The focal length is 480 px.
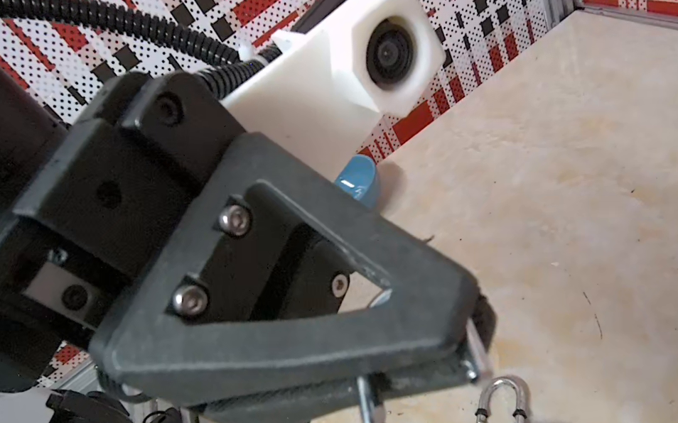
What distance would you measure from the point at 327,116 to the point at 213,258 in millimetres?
74

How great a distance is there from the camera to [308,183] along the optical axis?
11.7cm

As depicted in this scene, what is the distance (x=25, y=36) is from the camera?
1.865 ft

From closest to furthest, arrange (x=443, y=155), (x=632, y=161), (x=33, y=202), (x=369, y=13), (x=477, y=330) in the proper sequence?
1. (x=477, y=330)
2. (x=33, y=202)
3. (x=369, y=13)
4. (x=632, y=161)
5. (x=443, y=155)

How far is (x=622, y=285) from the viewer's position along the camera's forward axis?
0.378 m

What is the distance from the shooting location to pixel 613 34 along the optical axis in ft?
2.059

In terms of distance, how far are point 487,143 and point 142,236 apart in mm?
543

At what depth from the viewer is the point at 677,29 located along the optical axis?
57.1 cm

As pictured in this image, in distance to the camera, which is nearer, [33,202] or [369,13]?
[33,202]

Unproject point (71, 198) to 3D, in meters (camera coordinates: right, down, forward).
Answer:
(-0.060, -0.002, 0.115)

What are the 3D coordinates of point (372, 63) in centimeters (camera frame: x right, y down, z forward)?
(1.2, -4.4, 16.3)

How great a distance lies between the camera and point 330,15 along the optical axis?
0.167 meters

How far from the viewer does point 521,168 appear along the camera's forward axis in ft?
1.768

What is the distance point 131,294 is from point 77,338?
0.070ft

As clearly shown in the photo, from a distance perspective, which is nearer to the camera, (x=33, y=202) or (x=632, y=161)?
(x=33, y=202)

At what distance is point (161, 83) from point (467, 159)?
0.518m

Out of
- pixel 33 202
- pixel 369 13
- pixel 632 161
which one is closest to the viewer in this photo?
pixel 33 202

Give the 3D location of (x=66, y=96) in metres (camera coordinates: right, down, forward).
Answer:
(-0.311, -0.120, 0.601)

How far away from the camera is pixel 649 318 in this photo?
1.141 feet

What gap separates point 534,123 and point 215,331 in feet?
1.853

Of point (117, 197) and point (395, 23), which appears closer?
point (117, 197)

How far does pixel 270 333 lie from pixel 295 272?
3.6 cm

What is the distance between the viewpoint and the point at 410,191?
0.614 meters
